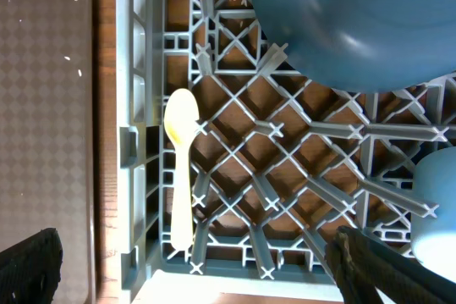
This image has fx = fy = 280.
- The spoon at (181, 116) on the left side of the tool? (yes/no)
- yes
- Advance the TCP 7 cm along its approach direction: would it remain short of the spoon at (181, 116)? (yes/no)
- yes
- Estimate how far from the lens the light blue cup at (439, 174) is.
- That's 20.6 cm.
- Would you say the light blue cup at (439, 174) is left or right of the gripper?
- The answer is right.
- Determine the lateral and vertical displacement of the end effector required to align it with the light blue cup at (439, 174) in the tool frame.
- Shift 18.8 cm right and 3.1 cm down.
